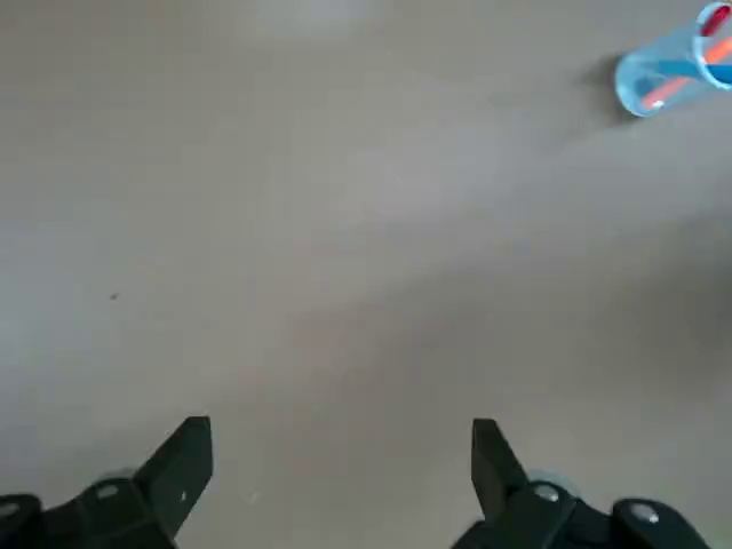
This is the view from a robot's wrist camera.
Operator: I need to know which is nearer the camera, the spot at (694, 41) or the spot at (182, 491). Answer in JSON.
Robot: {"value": "spot at (182, 491)"}
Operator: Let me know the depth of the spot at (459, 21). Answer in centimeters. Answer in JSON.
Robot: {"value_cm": 47.7}
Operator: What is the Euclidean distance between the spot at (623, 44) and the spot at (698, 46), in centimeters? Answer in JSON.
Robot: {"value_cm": 11.0}
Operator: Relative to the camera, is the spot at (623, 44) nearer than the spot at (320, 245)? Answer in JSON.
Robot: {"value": false}
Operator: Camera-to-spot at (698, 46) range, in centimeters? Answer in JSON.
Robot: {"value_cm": 45.8}
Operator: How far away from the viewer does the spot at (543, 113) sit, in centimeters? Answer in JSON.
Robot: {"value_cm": 51.4}
